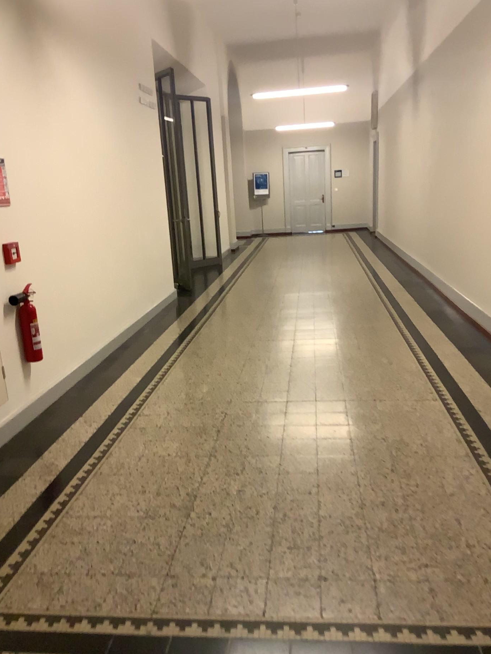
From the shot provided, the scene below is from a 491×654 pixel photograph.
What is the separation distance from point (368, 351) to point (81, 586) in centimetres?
322

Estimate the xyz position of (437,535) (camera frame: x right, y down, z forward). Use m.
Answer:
(0.80, 0.87, 2.38)

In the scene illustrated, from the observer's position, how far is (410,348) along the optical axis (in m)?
4.83

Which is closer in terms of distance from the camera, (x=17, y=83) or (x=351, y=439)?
(x=351, y=439)

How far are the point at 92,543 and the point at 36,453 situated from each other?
111 centimetres

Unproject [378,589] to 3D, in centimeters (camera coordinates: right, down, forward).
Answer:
(49, 97, 210)

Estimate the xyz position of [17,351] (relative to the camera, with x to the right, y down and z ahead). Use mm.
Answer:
(-1535, 164, 3822)

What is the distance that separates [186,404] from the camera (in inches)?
155

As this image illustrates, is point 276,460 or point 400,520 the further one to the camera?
point 276,460

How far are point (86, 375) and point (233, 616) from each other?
307cm

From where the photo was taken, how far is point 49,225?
429cm

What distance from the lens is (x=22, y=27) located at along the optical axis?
400 centimetres

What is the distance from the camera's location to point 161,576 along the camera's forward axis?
2.23 m

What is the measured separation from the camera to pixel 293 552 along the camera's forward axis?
2336mm

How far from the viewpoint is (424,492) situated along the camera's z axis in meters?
2.70

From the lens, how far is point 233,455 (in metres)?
3.19

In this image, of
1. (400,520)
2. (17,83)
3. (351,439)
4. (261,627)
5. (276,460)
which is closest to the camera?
(261,627)

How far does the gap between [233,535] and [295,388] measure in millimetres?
1778

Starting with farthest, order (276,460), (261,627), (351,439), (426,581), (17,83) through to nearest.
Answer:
(17,83) > (351,439) > (276,460) > (426,581) > (261,627)

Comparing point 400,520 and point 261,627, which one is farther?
point 400,520

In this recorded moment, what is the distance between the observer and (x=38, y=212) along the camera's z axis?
13.6 ft

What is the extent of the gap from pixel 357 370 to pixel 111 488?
2221mm

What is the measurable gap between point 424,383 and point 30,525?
2.75 metres
